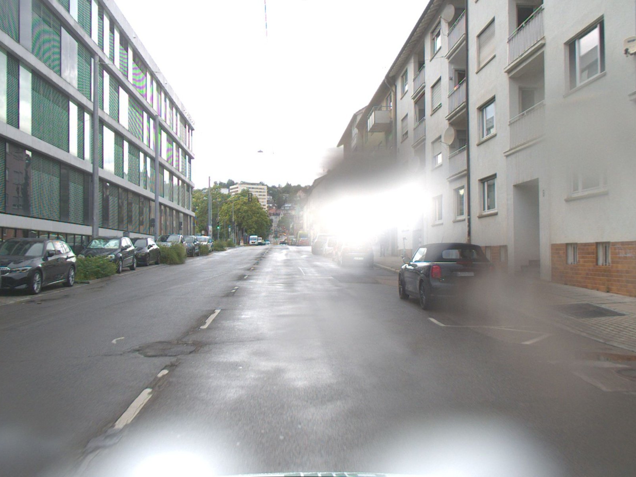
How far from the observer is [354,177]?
209 feet

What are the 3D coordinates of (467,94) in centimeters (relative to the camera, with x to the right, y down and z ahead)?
(628, -575, 2708)

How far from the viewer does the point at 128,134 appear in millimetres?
47332

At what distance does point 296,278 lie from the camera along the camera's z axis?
75.7 ft

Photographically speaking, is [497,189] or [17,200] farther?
[17,200]

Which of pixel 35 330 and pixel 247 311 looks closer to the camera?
pixel 35 330

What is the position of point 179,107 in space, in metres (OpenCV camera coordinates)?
(-15.41, -13.78, 70.67)

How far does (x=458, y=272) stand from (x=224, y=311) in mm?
5008

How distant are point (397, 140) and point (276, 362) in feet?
122

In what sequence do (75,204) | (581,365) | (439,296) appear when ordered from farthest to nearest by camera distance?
(75,204) → (439,296) → (581,365)

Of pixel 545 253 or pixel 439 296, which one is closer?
pixel 439 296

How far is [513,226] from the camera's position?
72.2 feet

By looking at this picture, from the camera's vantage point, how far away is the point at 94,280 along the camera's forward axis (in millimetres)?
21657

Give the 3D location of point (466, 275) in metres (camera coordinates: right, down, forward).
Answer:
(3.25, 0.78, 14.17)

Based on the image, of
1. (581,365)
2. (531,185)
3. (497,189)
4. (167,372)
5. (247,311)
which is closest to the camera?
(167,372)

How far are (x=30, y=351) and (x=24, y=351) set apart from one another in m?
0.09

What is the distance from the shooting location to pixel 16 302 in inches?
594

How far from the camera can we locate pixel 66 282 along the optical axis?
64.8 feet

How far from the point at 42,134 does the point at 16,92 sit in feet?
11.2

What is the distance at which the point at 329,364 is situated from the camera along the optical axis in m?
7.69

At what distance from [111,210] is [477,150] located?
2705 centimetres

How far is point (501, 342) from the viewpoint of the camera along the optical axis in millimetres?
9685

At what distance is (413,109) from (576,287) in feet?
77.2
